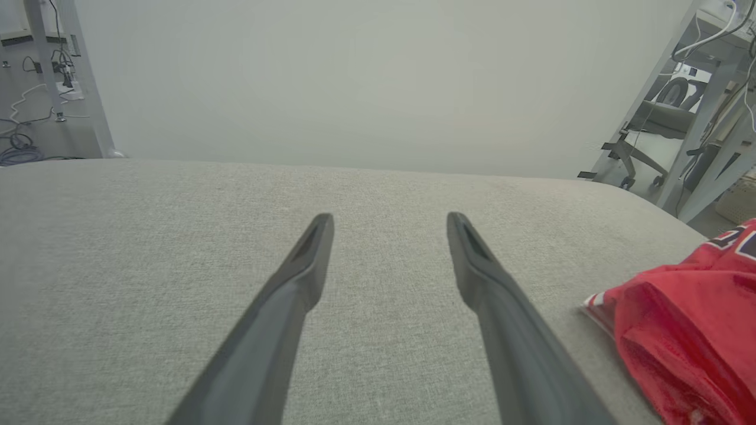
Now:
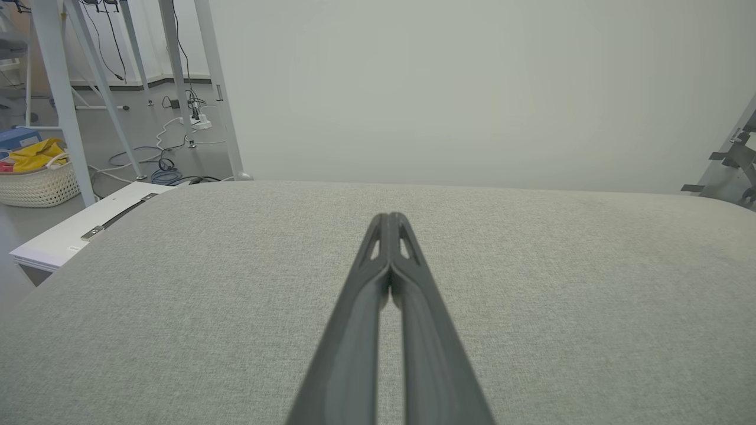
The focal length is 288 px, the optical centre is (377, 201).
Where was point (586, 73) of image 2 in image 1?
[500, 59]
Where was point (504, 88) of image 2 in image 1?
[422, 68]
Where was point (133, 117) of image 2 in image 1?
out of view
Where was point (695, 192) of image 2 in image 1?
[588, 178]
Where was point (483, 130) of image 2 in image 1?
[402, 111]
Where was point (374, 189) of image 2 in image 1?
[275, 170]
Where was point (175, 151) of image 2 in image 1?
[37, 125]
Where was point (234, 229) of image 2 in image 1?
[64, 223]
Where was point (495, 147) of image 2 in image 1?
[414, 130]
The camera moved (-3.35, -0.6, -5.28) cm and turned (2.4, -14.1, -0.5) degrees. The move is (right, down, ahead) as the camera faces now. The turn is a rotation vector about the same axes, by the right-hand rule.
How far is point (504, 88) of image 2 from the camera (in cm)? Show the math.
In image 1: (422, 68)
Lens distortion: small
Corrected for the turn = (422, 68) rotated by (-2.4, 14.1, 0.5) degrees = (499, 74)
Shift in y = 74 - 88 = -14 px
Pixels from centre = 74 - 201 = -127 px
Depth = (focal length × move down - pixels from centre × move ahead) / shift = (288 × (-0.6) - (-127) × (-5.28)) / (-14) = (-172.8 - 670.56) / (-14) = -843.36 / (-14) = 60.2 cm
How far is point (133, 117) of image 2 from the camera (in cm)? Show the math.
In image 1: out of view, so can't triangulate
Depth ≈ 190.2 cm
